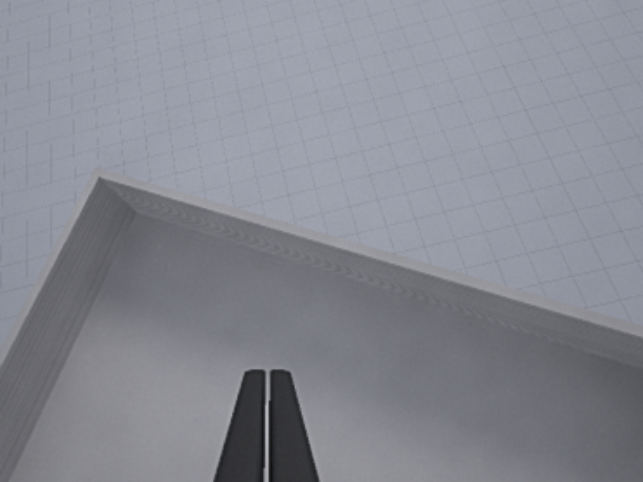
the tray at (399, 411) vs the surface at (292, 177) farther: the surface at (292, 177)
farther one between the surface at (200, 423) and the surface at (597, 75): the surface at (597, 75)
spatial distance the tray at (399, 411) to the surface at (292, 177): 116 millimeters
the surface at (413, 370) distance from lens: 227 millimeters
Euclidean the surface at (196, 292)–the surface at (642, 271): 193 millimeters
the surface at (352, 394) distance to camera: 225 millimeters
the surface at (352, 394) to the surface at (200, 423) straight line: 65 millimeters
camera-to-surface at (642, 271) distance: 237 millimeters
